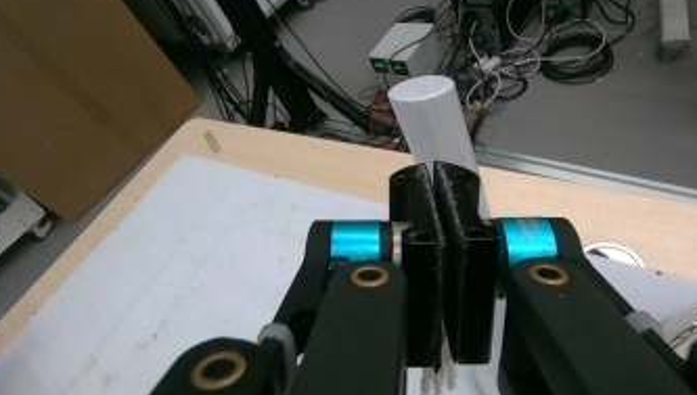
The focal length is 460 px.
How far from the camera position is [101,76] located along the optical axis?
1.836 m

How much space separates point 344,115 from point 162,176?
947 millimetres

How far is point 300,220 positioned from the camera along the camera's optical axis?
49.2cm

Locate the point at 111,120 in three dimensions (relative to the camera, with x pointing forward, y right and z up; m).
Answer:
(1.915, -0.958, 0.316)

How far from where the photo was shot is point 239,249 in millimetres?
502

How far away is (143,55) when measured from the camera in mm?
1932

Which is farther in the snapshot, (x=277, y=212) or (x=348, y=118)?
(x=348, y=118)

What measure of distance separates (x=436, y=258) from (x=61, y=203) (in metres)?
2.105

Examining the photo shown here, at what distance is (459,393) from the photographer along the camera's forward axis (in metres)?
0.322

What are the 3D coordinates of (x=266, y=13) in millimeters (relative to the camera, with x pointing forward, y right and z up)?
(2213, -391, 893)

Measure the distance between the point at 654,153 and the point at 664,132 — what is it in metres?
0.073

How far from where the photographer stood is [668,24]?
1211 mm

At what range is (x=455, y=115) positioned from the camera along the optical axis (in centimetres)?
14.2

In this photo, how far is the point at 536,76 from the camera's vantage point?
1.385m

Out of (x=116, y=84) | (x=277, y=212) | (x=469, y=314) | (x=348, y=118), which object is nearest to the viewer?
(x=469, y=314)

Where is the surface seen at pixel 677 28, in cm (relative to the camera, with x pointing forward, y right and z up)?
(118.8, 92.1, 47.5)

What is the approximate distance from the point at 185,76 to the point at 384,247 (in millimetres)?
2464

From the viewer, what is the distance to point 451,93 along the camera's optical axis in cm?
13.8

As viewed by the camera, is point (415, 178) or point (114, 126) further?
point (114, 126)

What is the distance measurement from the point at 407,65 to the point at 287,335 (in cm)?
150.0

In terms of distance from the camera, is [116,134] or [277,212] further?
[116,134]

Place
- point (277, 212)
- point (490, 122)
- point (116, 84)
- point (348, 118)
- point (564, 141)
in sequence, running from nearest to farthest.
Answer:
point (277, 212) → point (564, 141) → point (490, 122) → point (348, 118) → point (116, 84)

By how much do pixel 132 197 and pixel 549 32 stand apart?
1.375 m
